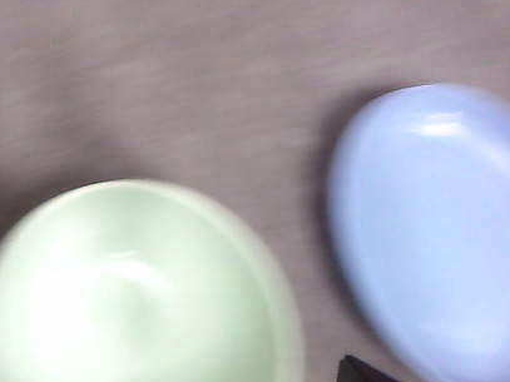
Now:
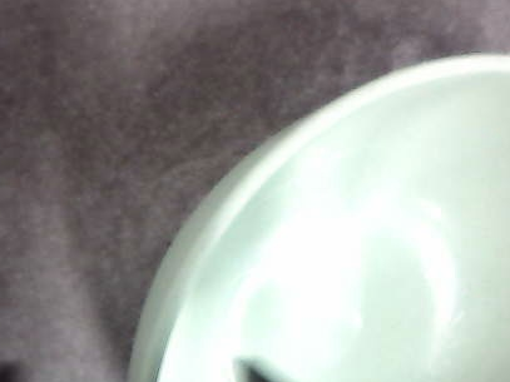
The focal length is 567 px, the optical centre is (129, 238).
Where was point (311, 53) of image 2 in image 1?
hidden
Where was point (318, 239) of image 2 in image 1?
[85, 292]
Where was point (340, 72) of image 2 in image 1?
hidden
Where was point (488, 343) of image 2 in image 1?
[193, 342]
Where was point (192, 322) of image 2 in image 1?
[14, 334]
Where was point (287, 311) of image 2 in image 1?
[74, 332]
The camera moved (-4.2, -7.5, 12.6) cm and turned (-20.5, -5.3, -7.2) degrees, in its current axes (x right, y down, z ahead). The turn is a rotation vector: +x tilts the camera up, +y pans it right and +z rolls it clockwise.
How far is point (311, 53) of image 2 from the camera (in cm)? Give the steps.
Match in image 1: hidden, so can't triangulate
Depth: about 15.3 cm
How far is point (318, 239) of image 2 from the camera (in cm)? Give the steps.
Match in image 1: (85, 292)
Lens distortion: small
Corrected for the turn = (85, 292) rotated by (20.5, 5.3, 7.2) degrees = (144, 83)
Shift in x = 144 - 318 = -174 px
Pixels from centre = 144 - 129 = 15 px
Depth = (focal length * move right - pixels from centre * move ahead) / shift = (567 * (-4.2) - 15 * 12.6) / (-174) = (-2381.4 - 189) / (-174) = -2570.4 / (-174) = 14.8 cm
